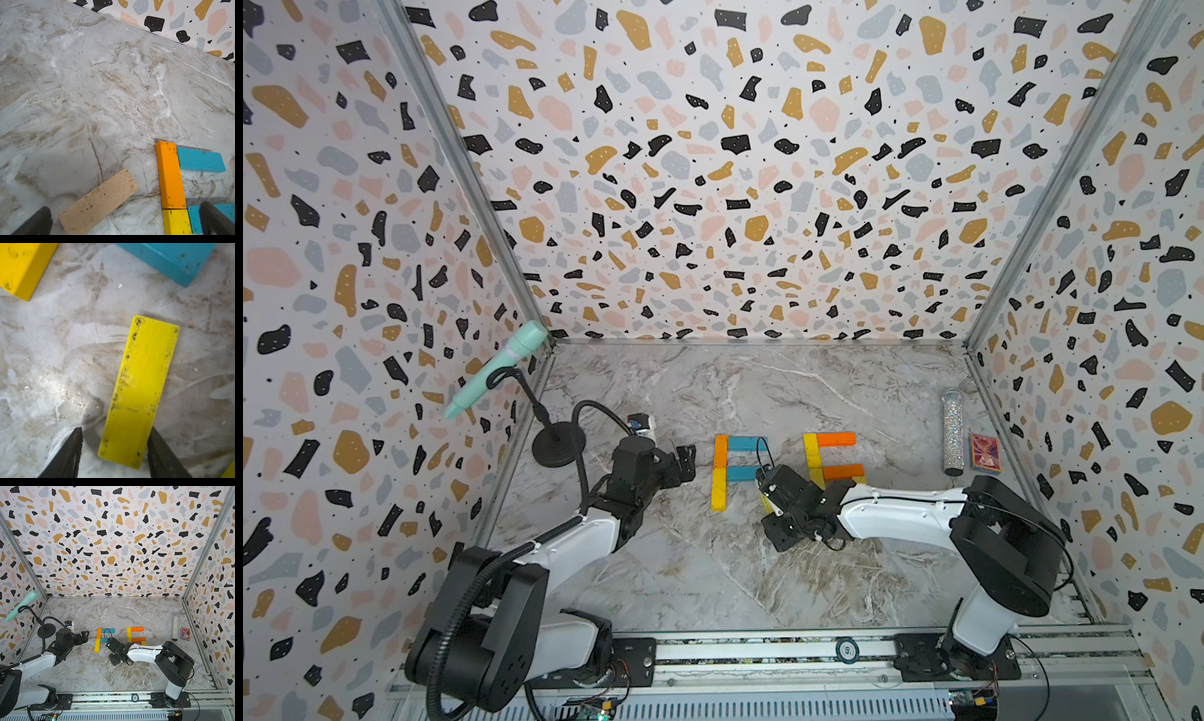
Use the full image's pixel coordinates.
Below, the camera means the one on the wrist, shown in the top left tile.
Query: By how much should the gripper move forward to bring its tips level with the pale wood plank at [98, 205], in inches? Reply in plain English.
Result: The pale wood plank at [98, 205] lies ahead of the gripper tips, along the gripper axis, by 1.7 inches.
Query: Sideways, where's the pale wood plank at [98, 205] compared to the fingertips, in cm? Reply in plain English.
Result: The left-right offset of the pale wood plank at [98, 205] with respect to the end effector is 2.4 centimeters to the left.
